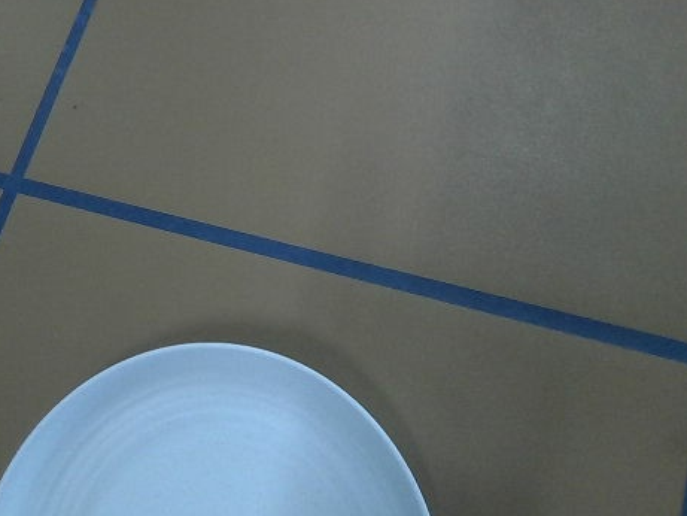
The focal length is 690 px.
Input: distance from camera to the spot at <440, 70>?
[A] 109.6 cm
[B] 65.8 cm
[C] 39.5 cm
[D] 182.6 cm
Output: C
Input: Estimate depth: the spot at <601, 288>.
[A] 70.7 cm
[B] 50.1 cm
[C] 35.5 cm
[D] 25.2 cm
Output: C
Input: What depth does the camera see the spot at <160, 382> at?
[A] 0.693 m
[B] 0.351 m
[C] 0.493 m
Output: B
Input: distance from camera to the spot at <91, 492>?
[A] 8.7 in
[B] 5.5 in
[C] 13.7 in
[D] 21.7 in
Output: C
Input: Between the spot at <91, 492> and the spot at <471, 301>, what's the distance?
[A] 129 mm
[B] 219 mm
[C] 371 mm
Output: B
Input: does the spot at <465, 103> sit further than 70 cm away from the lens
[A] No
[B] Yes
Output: A
